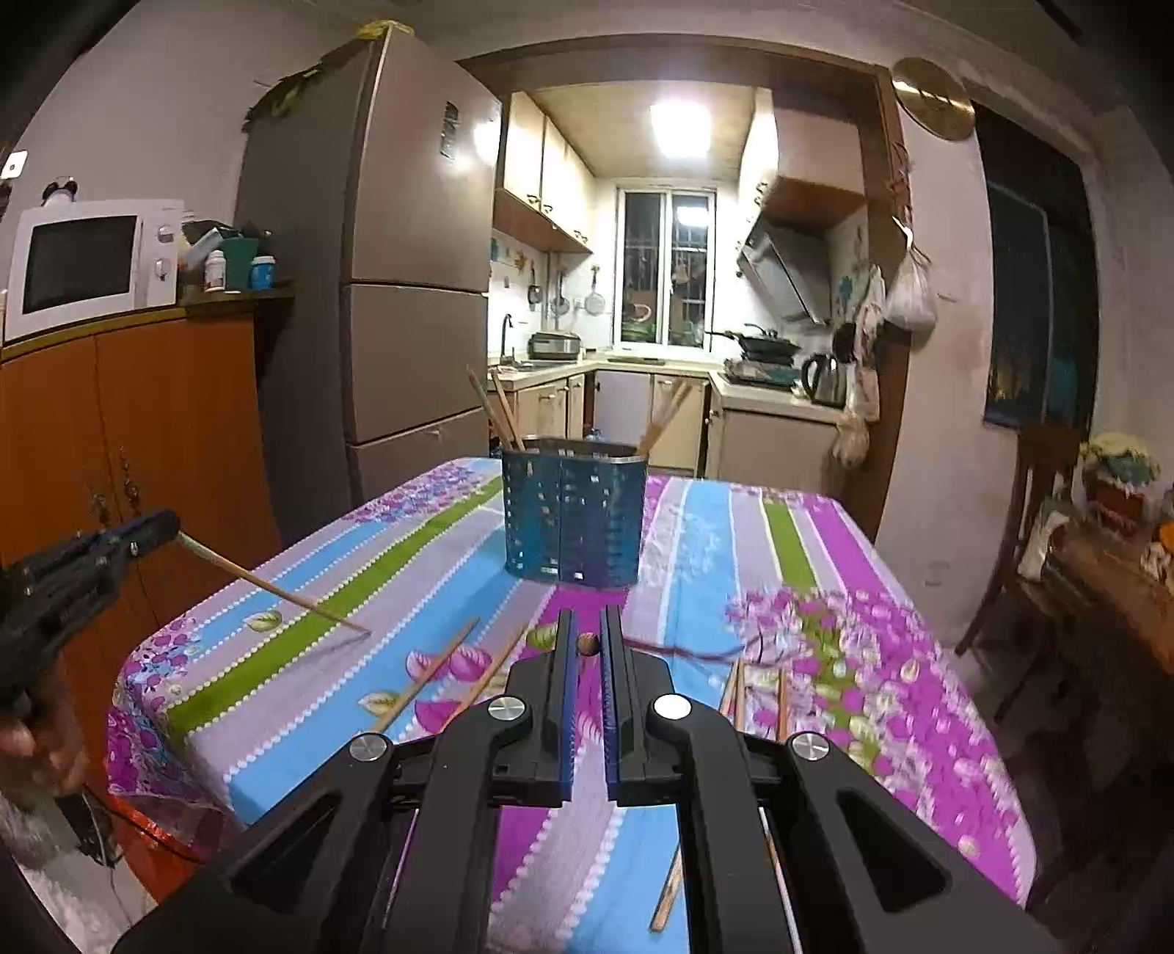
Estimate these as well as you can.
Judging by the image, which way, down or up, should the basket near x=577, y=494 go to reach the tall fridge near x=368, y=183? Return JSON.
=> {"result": "up"}
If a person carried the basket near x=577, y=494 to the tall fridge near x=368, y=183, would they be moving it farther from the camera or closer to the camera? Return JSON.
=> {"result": "farther"}
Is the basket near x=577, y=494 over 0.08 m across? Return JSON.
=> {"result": true}
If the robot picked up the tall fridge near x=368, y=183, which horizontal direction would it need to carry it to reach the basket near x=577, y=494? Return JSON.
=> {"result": "right"}
